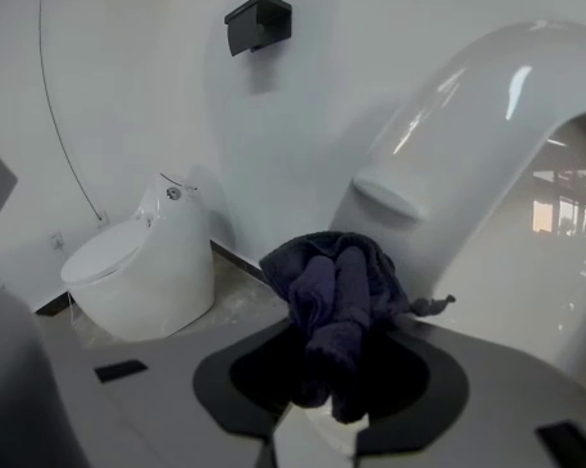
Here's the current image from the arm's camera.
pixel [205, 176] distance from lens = 996 mm
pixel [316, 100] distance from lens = 428 mm
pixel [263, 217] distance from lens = 793 mm
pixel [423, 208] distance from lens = 87 mm
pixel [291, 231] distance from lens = 711 mm
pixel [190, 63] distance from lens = 723 mm
